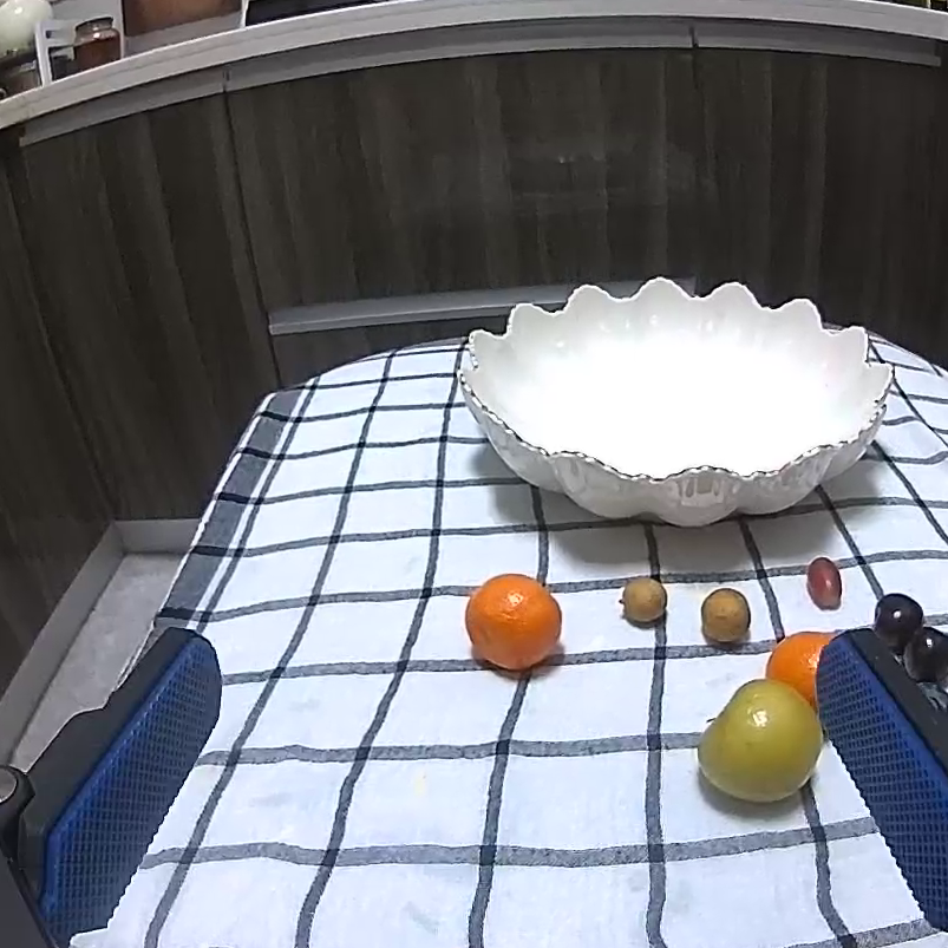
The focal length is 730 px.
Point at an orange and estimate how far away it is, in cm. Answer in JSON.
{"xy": [510, 613], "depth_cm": 31.1}
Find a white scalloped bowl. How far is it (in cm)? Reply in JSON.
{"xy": [667, 405], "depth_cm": 53.0}
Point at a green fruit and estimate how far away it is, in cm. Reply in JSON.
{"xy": [759, 751], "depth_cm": 22.8}
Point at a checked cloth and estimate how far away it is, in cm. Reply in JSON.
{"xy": [431, 906], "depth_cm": 21.9}
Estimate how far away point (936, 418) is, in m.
0.479
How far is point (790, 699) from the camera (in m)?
0.240
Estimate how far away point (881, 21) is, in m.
0.724
